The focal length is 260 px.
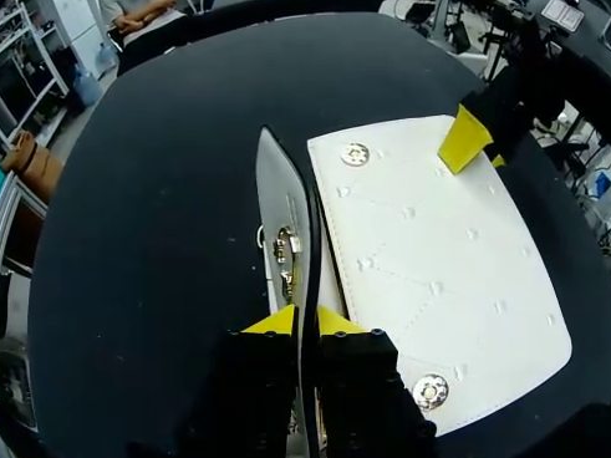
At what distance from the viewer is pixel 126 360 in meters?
0.163

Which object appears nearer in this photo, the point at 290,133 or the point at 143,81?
the point at 290,133

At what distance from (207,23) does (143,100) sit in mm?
677

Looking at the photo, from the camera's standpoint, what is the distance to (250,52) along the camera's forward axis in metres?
0.383

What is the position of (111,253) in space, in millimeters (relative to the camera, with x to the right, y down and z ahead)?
(-195, 27, 213)

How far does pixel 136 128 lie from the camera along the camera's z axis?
0.312m

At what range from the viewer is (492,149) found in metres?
0.150

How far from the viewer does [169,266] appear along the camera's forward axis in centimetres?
20.1

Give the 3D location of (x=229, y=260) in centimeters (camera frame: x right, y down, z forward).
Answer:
(-5.9, 2.5, 20.0)

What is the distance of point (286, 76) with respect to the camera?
324mm

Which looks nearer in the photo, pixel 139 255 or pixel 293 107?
pixel 139 255

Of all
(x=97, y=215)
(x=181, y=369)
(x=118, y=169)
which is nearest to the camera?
(x=181, y=369)

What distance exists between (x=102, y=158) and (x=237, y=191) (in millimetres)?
251

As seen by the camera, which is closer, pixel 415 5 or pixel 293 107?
pixel 293 107

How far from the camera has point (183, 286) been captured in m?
0.192

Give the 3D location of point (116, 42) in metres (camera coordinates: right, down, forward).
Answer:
(-1.087, -1.040, 0.918)

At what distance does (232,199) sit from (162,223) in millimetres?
73

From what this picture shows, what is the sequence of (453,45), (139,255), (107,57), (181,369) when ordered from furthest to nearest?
(107,57) → (453,45) → (139,255) → (181,369)

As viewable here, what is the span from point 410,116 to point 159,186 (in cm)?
28.6

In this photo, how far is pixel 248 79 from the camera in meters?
0.332

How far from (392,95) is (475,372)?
0.994 feet

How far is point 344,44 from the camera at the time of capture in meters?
0.370

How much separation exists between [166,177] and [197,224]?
0.082 meters
